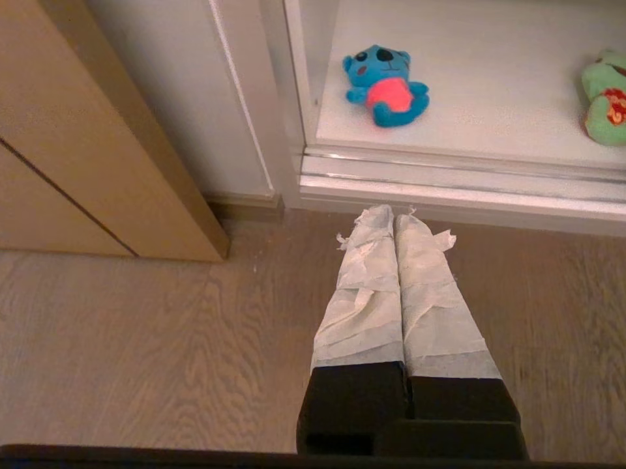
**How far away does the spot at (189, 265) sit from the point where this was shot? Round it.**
32 in

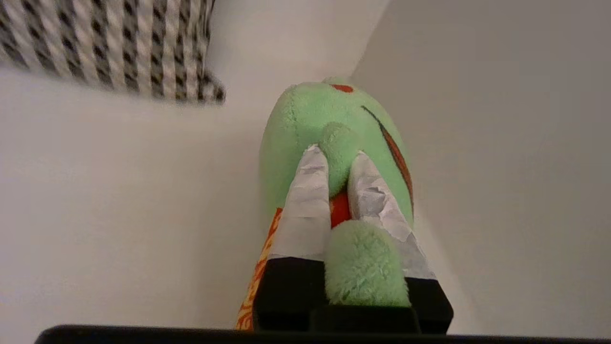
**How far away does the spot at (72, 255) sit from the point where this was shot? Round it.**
8 in

